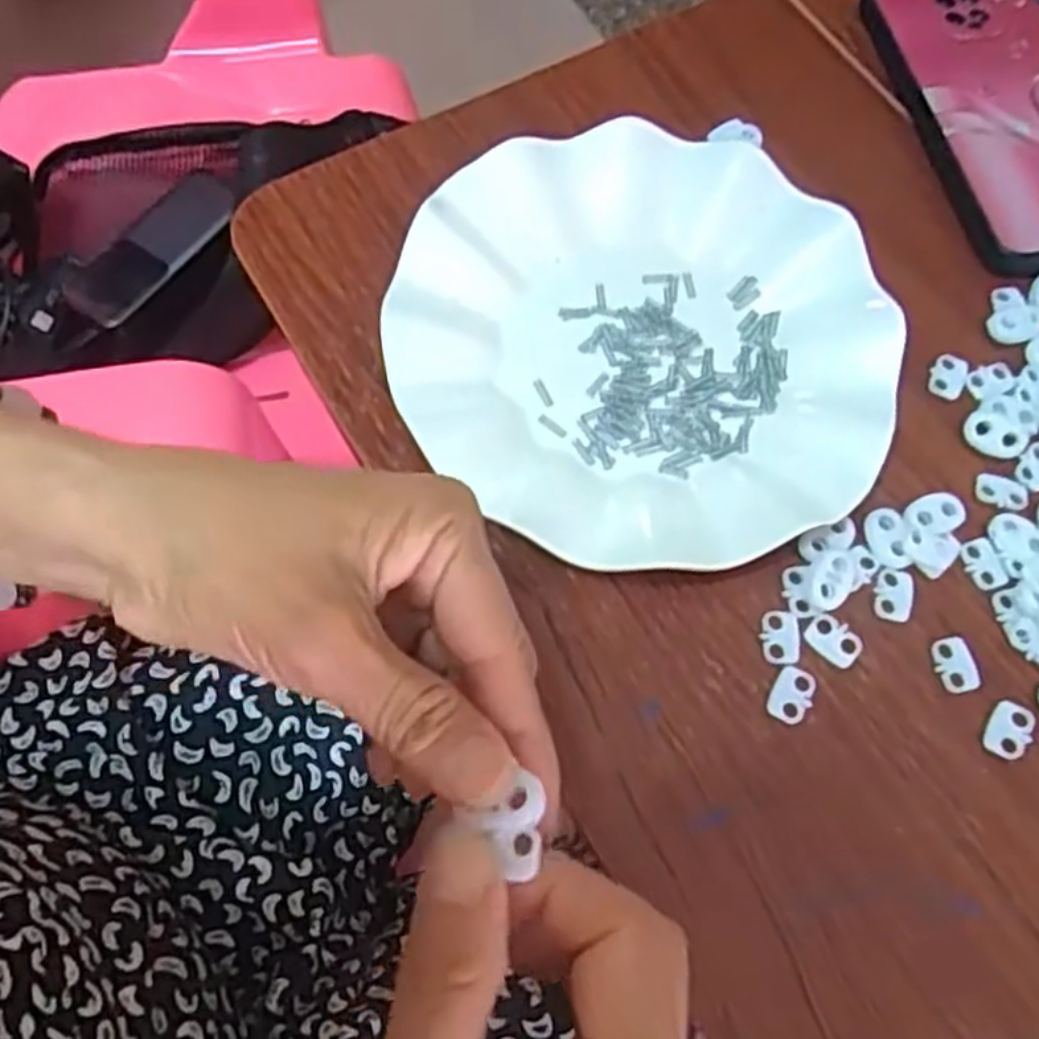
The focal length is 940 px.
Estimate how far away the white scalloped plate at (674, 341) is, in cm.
35.5
